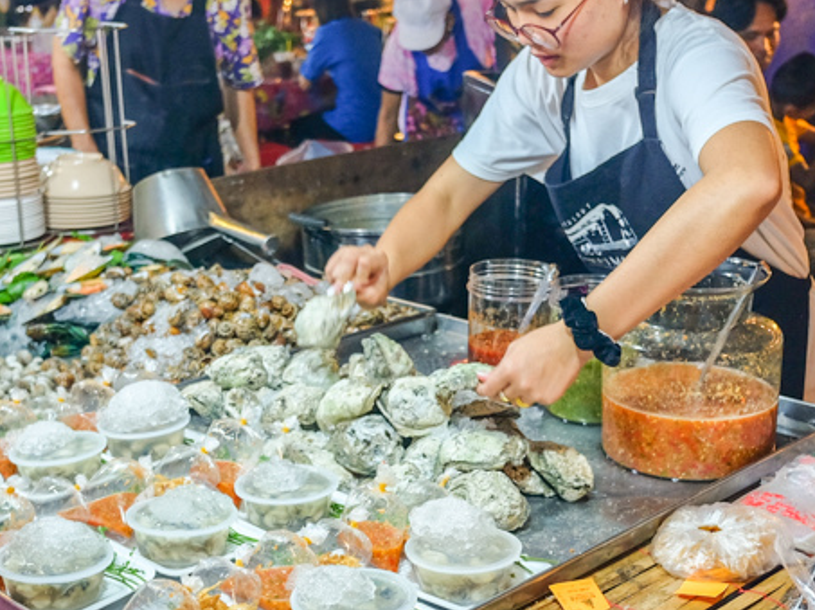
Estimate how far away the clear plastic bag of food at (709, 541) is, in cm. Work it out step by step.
Edges: (650, 550), (779, 560)
Physical span ≈ 19.3 cm
Apparent span = sqrt((779 - 650)^2 + (560 - 550)^2) = 129 px
Focal length ≈ 1110 px
Distance from the camera = focal length * physical span / apparent span = 1110 * 19.3 / 129 = 166.1 cm
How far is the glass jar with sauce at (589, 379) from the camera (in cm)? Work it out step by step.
Edges: (580, 274), (575, 423)
Physical span ≈ 28.5 cm
Apparent span = sqrt((580 - 575)^2 + (423 - 274)^2) = 149 px
Distance from the camera = focal length * physical span / apparent span = 1110 * 28.5 / 149 = 212.3 cm
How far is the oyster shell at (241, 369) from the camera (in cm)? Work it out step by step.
Edges: (206, 373), (267, 372)
Physical span ≈ 12.1 cm
Apparent span = sqrt((267 - 206)^2 + (373 - 372)^2) = 61 px
Distance from the camera = focal length * physical span / apparent span = 1110 * 12.1 / 61 = 220.2 cm
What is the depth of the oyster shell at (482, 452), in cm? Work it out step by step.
Edges: (439, 450), (526, 448)
Physical span ≈ 14.0 cm
Apparent span = sqrt((526 - 439)^2 + (450 - 448)^2) = 87 px
Distance from the camera = focal length * physical span / apparent span = 1110 * 14.0 / 87 = 178.6 cm
